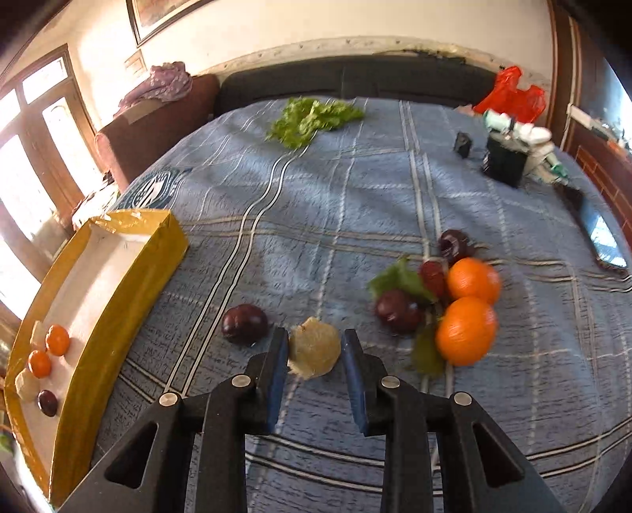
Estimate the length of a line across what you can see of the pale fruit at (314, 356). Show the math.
Physical size ≈ 3.0 cm
Endpoints: (313, 378), (316, 317)
Apparent size = sqrt((316 - 313)^2 + (378 - 317)^2) = 61 px
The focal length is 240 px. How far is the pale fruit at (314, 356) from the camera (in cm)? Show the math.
Distance from the camera = focal length * physical size / apparent size = 240 * 3.0 / 61 = 11.8 cm
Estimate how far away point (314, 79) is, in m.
1.03
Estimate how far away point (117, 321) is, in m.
0.14
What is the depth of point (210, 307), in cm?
16.6
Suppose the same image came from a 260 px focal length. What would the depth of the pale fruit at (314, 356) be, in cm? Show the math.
Distance from the camera = focal length * physical size / apparent size = 260 * 3.0 / 61 = 12.8 cm
